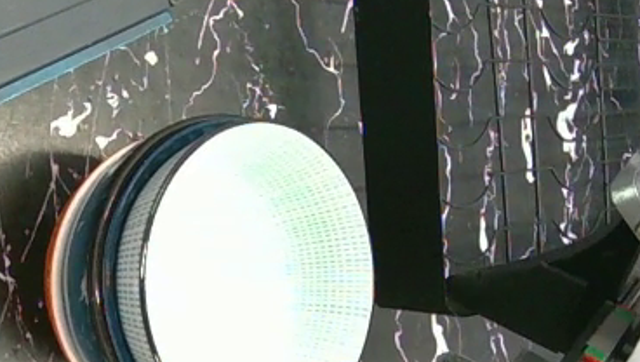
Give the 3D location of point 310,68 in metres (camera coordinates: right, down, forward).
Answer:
(-0.007, -0.061, 0.429)

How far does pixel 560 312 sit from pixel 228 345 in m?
0.186

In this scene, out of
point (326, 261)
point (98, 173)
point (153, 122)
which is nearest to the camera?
point (98, 173)

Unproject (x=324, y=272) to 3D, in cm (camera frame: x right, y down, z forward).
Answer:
(0.1, 3.5, 29.2)

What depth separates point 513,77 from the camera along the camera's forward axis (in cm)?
56.0

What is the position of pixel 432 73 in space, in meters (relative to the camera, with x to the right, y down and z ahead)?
(0.053, -0.051, 0.387)

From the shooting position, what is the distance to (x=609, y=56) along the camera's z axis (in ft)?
2.136

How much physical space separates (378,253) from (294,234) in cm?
14.9

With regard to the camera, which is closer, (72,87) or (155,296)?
(155,296)

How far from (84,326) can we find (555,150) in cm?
43.8

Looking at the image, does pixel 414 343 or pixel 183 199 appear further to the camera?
pixel 414 343

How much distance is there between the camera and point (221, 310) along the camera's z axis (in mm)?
244

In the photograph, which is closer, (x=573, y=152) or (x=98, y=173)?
(x=98, y=173)

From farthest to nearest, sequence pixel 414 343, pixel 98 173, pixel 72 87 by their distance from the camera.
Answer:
1. pixel 414 343
2. pixel 72 87
3. pixel 98 173

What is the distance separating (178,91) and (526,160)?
294mm

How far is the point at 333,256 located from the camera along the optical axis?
11.57 inches

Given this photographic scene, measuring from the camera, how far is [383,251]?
1.378 feet

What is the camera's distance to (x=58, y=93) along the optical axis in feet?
1.067

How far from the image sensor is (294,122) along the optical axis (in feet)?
1.375

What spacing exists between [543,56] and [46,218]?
15.79 inches

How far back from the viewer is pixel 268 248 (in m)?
0.268

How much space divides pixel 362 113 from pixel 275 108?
50 millimetres

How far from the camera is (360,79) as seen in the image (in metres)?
0.427
